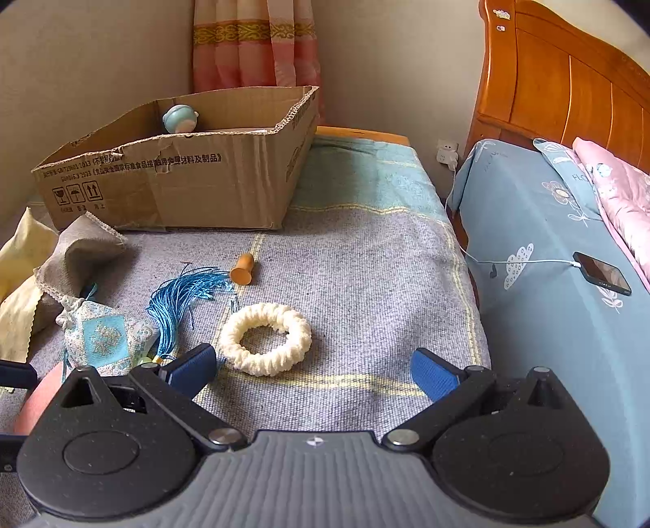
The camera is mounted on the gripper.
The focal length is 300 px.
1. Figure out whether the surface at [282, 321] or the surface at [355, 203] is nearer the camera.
surface at [282, 321]
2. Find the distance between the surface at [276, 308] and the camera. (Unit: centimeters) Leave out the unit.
16.0
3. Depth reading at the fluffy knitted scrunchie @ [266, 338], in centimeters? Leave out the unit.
16.0
